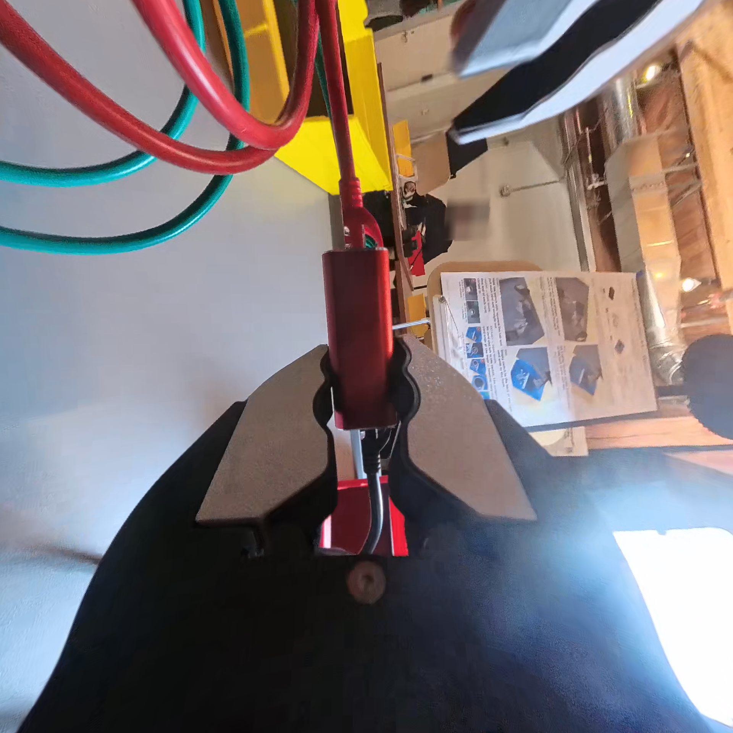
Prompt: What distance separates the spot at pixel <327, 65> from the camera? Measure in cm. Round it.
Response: It's about 10 cm away.

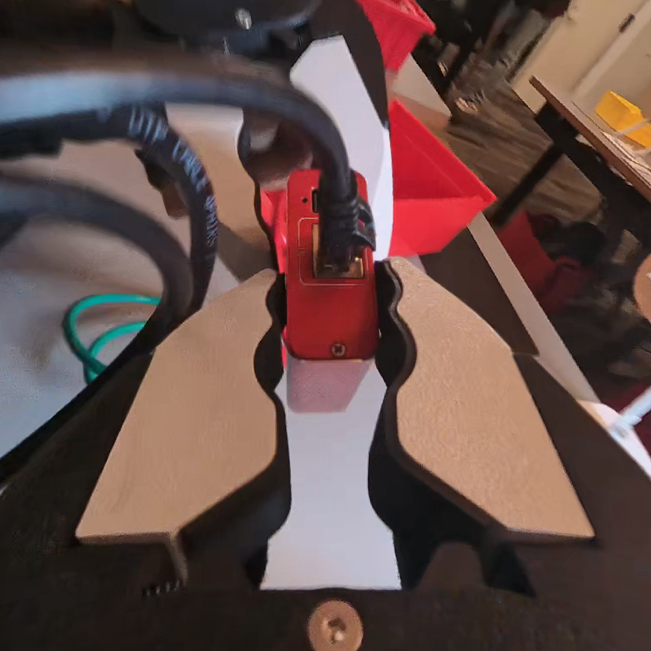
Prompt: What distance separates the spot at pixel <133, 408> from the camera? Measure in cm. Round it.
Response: It's about 8 cm away.

